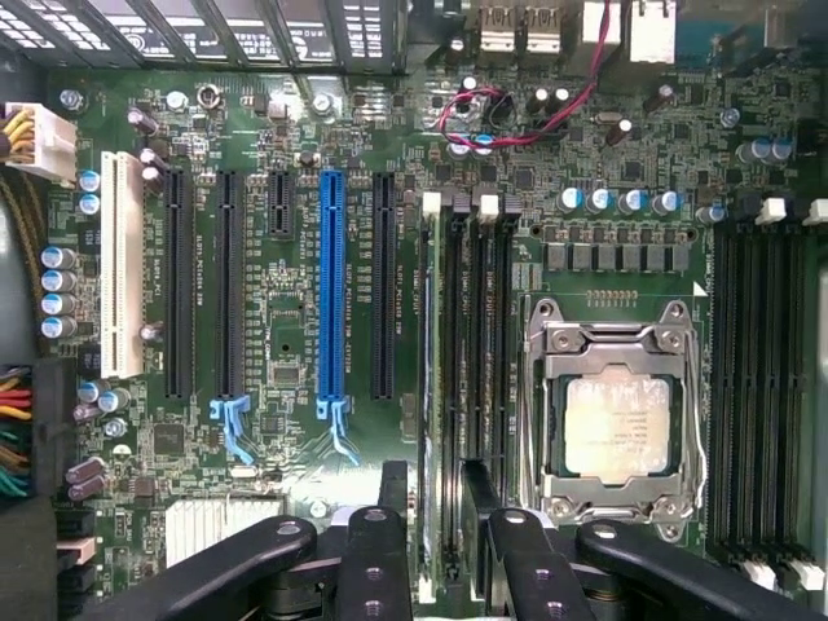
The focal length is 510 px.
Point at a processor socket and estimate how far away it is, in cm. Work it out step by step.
Pixel: (620, 424)
Opposite edges: (519, 417), (700, 421)
Apparent size = √((700 - 519)² + (421 - 417)²) = 181 px
True size ≈ 7.6 cm
Distance from the camera = focal length × true size / apparent size = 510 × 7.6 / 181 = 21.4 cm
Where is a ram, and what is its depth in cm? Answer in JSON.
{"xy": [440, 364], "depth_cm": 20.9}
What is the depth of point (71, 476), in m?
0.195
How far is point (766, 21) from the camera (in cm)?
19.1
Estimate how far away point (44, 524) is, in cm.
17.8
